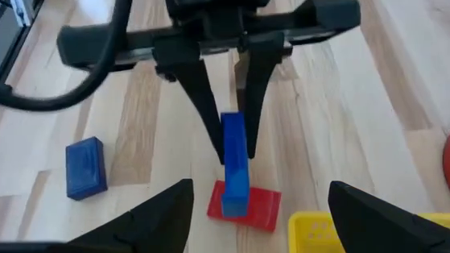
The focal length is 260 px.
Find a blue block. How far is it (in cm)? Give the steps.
Location: (86, 177)
Opposite edges: (66, 171), (104, 166)
Apparent size = sqrt((104 - 66)^2 + (171 - 166)^2) = 38 px
Actual size: about 3.8 cm
Depth = focal length * actual size / apparent size = 260 * 3.8 / 38 = 26.0 cm
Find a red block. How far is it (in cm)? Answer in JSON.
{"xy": [259, 218], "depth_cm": 22.6}
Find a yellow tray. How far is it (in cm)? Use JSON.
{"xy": [316, 252], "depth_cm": 22.0}
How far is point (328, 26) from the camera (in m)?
0.159
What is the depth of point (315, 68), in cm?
31.8
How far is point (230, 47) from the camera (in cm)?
17.3
